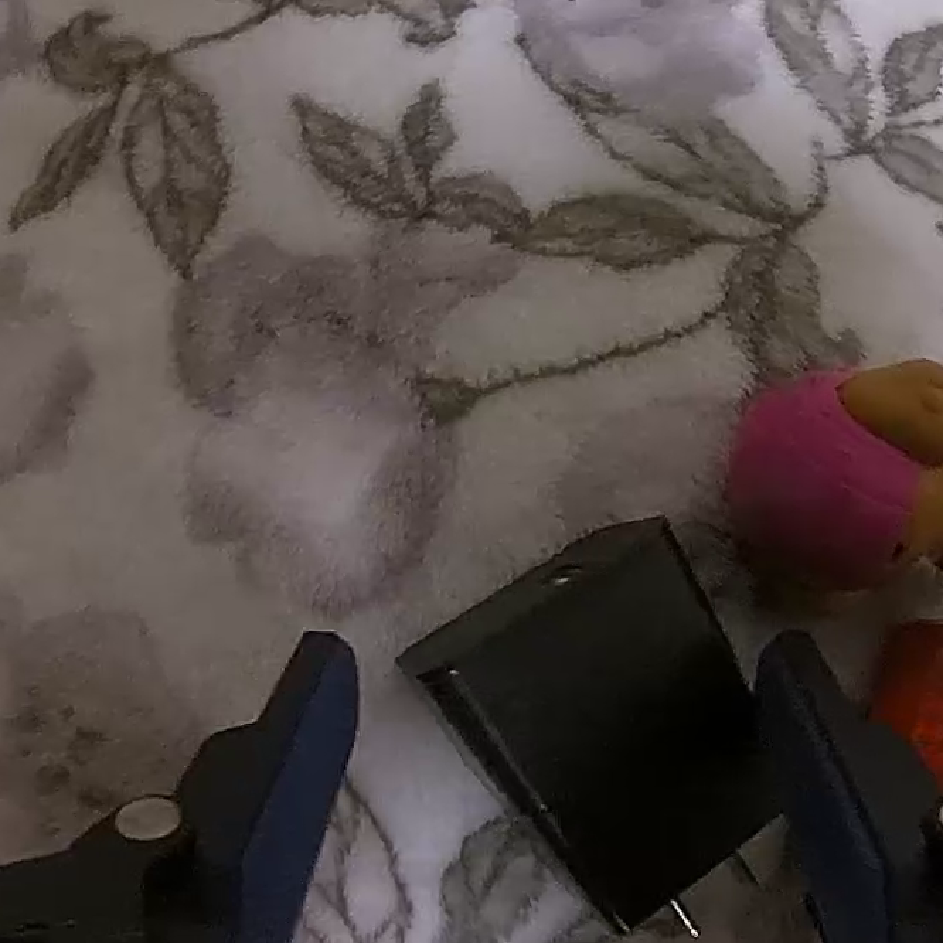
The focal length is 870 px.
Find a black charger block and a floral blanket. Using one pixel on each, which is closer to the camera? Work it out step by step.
Black charger block: at (595, 686), depth ≈ 11.4 cm
Floral blanket: at (139, 105), depth ≈ 14.6 cm
Compare the depths: 11.4 < 14.6
Closer to the camera: black charger block
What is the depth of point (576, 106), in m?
0.165
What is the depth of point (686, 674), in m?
0.117
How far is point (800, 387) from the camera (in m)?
0.136
